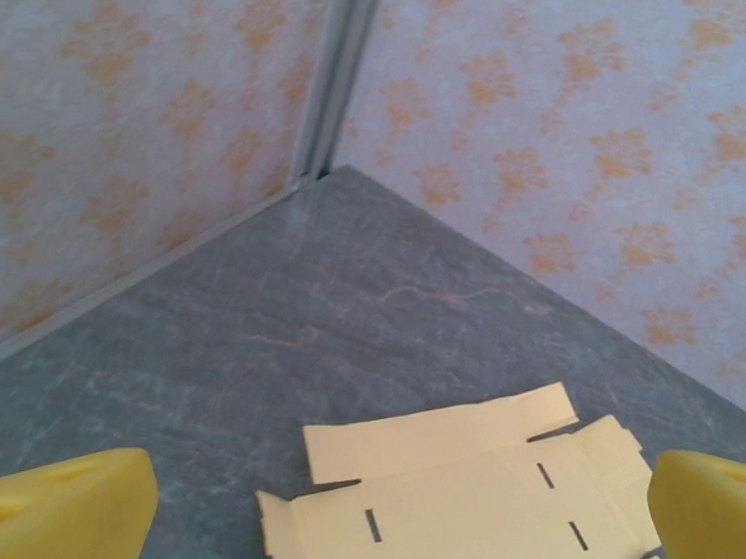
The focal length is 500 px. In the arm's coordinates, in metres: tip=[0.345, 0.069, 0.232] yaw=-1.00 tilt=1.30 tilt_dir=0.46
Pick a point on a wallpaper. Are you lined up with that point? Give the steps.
Wallpaper: at (609, 132)
Where the gripper would land if lowered vertically: below the image
Error right in the image ≈ 0.217 m
Error up in the image ≈ 0.387 m
Image right, in the arm's axes = (cos(yaw), sin(yaw)) = (cos(-1.00), sin(-1.00)) = (0.540, -0.841)
Image up, in the arm's axes = (-sin(yaw), cos(yaw)) = (0.841, 0.540)
Move = error right · image right + error up · image up = 0.217 · (0.540, -0.841) + 0.387 · (0.841, 0.540) = (0.443, 0.026) m
Target = tip + move = (0.345, 0.069) + (0.443, 0.026) = (0.788, 0.095) m
Length of the move = √(0.443² + 0.026²) = 0.444 m
Lined up (within 0.02 m)? 0.444 ≥ 0.02, so no
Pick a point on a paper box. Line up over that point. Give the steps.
Paper box: at (465, 505)
Where the gripper would land if lowered vertically: below the image
Error right in the image ≈ 0.129 m
Error up in the image ≈ 0.107 m
Image right, in the arm's axes = (cos(yaw), sin(yaw)) = (cos(-1.00), sin(-1.00)) = (0.540, -0.841)
Image up, in the arm's axes = (-sin(yaw), cos(yaw)) = (0.841, 0.540)
Move = error right · image right + error up · image up = 0.129 · (0.540, -0.841) + 0.107 · (0.841, 0.540) = (0.160, -0.051) m
Target = tip + move = (0.345, 0.069) + (0.160, -0.051) = (0.505, 0.018) m
Length of the move = √(0.160² + (-0.051)²) = 0.168 m
Lined up to begin with (within 0.02 m)? 0.168 ≥ 0.02, so no
